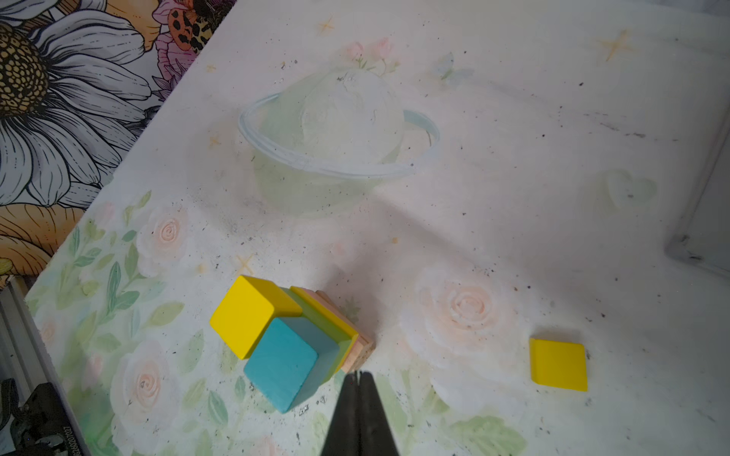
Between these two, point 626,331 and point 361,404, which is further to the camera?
point 626,331

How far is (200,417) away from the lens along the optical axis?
0.272m

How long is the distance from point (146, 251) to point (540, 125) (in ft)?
1.613

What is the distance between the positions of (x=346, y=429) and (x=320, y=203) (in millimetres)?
245

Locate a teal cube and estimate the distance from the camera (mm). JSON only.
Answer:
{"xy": [282, 369], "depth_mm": 119}

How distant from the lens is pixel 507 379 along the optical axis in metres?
0.204

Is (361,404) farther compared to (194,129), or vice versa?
(194,129)

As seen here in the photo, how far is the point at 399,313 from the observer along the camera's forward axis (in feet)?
0.785

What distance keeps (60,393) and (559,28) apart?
720 millimetres

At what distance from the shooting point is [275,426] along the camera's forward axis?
248mm

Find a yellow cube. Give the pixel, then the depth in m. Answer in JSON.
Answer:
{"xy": [246, 314], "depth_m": 0.132}

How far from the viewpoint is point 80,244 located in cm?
39.8

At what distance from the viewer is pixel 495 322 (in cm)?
21.6

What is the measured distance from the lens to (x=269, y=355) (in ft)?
0.403

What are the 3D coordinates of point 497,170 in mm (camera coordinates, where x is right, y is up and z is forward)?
(133, 64, 245)

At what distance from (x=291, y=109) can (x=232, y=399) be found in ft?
1.077

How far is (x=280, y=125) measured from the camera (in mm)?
337

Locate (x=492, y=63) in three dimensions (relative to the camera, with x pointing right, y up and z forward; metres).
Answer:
(0.143, 0.178, 0.272)

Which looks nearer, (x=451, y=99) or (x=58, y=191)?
(x=451, y=99)
